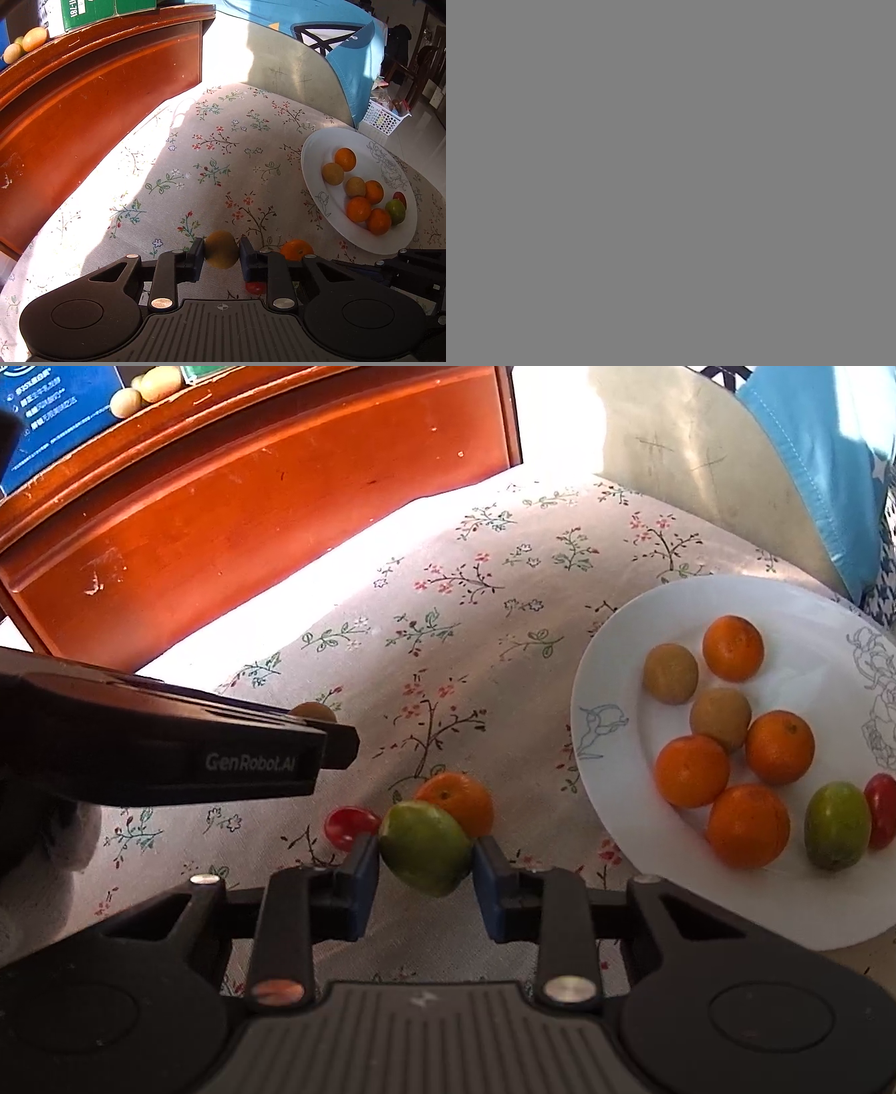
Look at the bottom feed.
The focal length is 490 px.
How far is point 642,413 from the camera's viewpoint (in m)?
0.291

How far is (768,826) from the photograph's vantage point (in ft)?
0.475

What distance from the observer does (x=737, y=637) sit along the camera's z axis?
198mm

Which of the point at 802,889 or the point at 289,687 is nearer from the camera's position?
the point at 802,889

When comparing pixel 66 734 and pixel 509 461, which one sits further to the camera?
pixel 509 461

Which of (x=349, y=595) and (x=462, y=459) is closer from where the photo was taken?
(x=349, y=595)

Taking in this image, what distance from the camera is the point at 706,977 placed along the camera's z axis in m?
0.055

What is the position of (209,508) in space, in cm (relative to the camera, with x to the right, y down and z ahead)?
(-16.8, -16.0, 30.1)

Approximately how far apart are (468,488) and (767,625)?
0.908 feet

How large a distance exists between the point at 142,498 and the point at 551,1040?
36.6cm

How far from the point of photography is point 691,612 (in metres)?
0.239

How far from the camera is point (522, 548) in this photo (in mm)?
322

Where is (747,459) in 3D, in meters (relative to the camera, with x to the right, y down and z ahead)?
(0.195, -0.173, 0.243)

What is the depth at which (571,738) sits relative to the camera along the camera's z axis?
22.2 centimetres

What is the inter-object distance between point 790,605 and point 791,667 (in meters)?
0.044

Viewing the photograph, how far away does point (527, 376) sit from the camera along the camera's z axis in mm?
358

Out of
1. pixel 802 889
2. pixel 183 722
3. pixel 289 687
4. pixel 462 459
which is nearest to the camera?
pixel 183 722

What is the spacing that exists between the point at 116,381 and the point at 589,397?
385 mm

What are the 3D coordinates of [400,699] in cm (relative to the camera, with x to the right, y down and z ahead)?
(-2.5, -1.6, 25.8)

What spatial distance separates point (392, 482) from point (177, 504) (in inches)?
6.86

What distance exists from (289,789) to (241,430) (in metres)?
0.292

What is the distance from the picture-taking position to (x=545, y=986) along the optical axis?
0.191 ft

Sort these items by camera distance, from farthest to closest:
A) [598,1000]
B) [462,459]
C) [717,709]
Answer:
[462,459]
[717,709]
[598,1000]
